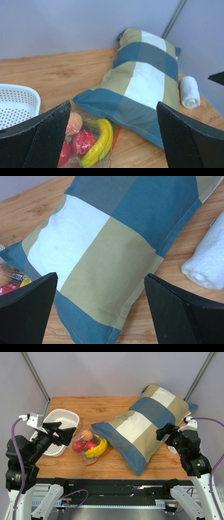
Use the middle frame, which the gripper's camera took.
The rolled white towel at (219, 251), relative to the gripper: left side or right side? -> right
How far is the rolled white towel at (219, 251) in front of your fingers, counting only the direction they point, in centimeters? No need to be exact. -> roughly 11 cm
